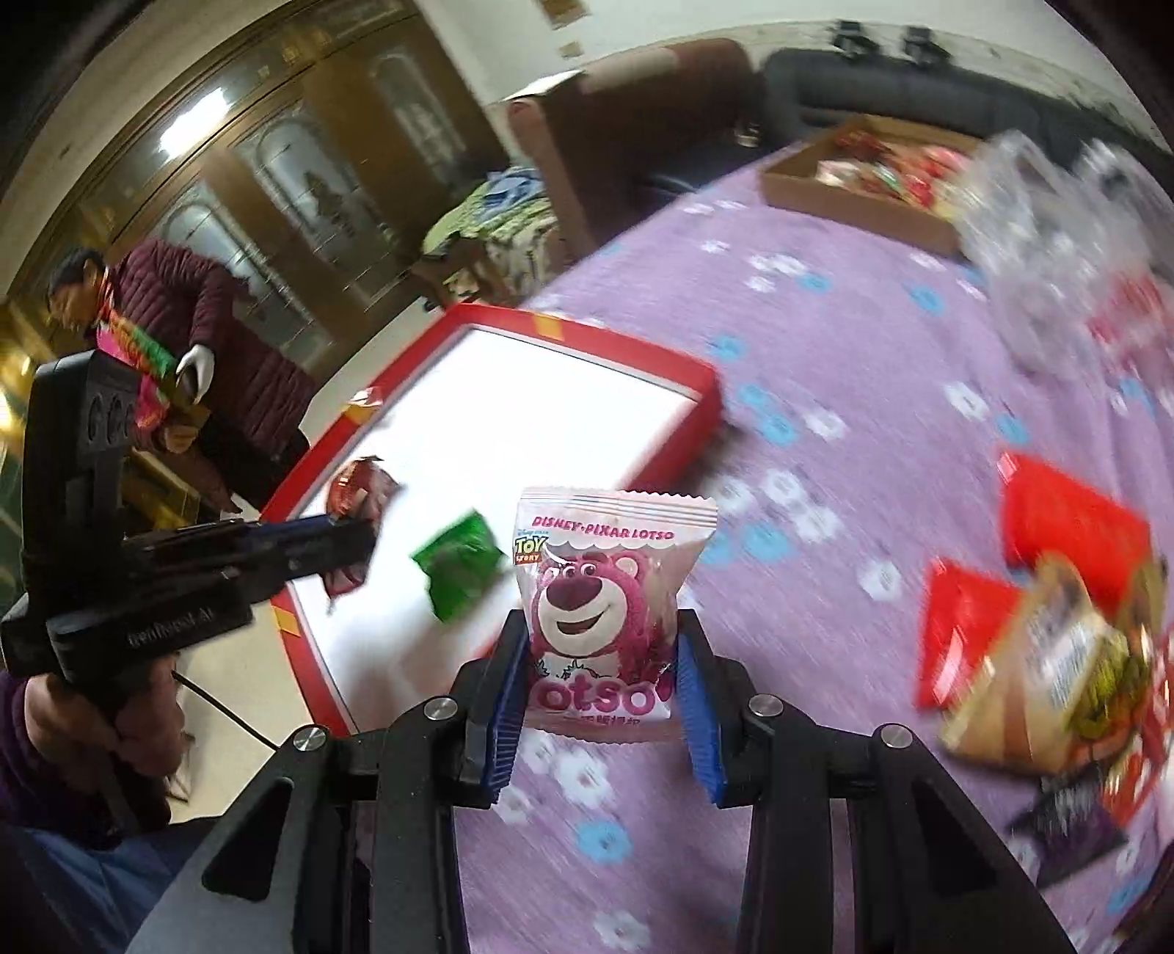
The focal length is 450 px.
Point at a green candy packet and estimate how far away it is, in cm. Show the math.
Location: (462, 561)
Endpoints: (437, 535), (481, 596)
Size in pixels = sqrt((481 - 437)^2 + (596 - 535)^2) = 75 px
Real size: about 3.6 cm
Distance from the camera = focal length * real size / size in pixels = 450 * 3.6 / 75 = 21.6 cm
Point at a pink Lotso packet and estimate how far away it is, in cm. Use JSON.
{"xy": [601, 561], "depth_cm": 10.8}
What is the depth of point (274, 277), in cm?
194.9
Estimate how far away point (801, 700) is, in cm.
14.9
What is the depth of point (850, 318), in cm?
23.7
